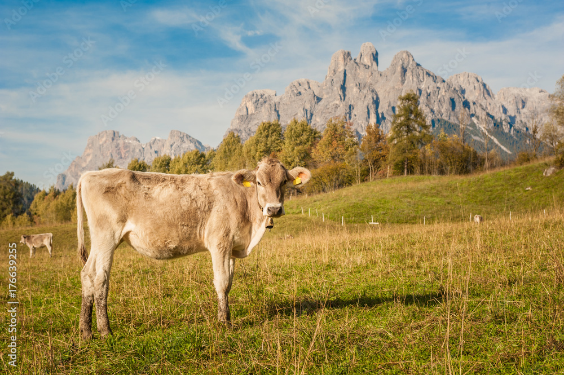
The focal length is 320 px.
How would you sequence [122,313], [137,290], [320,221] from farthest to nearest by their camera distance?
[320,221], [137,290], [122,313]

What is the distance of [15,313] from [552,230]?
13679mm

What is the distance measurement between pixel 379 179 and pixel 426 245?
1678 inches

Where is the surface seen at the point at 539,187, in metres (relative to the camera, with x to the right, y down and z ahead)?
(22.56, 0.00, 28.45)

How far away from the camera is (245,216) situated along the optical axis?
5.57m

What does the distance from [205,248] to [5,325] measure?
11.5 feet

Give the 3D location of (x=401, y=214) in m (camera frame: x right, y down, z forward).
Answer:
(10.15, 2.24, 27.50)

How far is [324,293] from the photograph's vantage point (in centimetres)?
613

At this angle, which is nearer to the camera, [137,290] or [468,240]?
[137,290]

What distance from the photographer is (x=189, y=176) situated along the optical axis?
5723 mm

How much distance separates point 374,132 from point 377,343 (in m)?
60.7

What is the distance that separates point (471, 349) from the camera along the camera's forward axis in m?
3.82

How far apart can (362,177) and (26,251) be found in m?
49.1

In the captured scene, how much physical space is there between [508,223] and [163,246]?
39.8 feet

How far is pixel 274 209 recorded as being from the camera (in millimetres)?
4957

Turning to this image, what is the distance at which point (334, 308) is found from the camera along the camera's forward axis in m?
5.35

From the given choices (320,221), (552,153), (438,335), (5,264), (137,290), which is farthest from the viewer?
(552,153)

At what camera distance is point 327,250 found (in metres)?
9.72

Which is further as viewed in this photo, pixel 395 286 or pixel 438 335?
pixel 395 286

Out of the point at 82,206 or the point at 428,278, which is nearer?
the point at 82,206

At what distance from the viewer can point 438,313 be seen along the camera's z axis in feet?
15.6

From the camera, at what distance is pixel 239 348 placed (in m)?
3.85

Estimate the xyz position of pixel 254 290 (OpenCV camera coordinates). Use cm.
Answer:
(-56, 209, 660)
